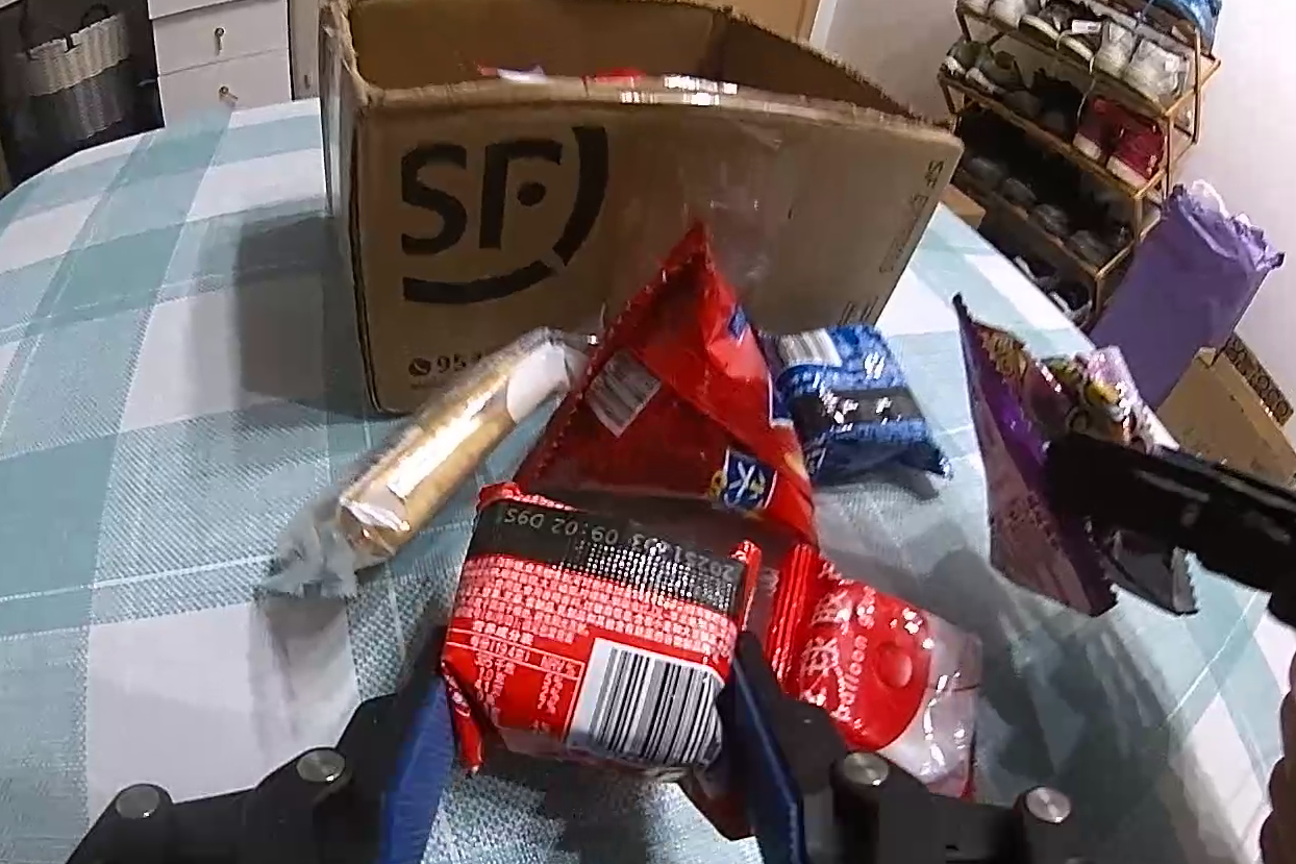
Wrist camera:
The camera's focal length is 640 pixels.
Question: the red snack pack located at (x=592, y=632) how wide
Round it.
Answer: About 5 cm

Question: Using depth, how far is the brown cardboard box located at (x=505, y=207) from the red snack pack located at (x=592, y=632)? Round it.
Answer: About 10 cm

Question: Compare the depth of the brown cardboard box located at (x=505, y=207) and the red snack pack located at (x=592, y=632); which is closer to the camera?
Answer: The red snack pack

